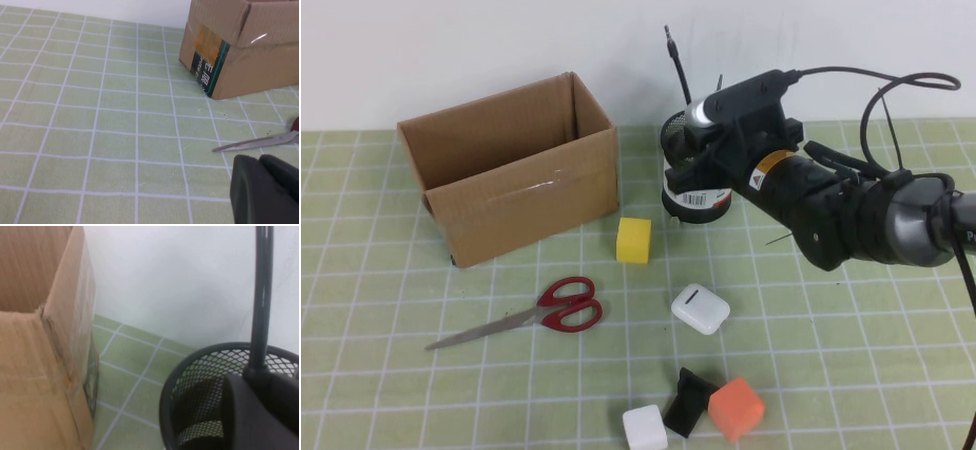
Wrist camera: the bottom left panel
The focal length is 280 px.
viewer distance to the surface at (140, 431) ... 25.0 centimetres.
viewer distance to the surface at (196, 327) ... 34.9 centimetres.
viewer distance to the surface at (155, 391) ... 28.7 centimetres.
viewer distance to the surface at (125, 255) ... 31.8 centimetres.
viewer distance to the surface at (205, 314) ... 33.3 centimetres.
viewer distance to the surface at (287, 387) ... 10.4 centimetres.
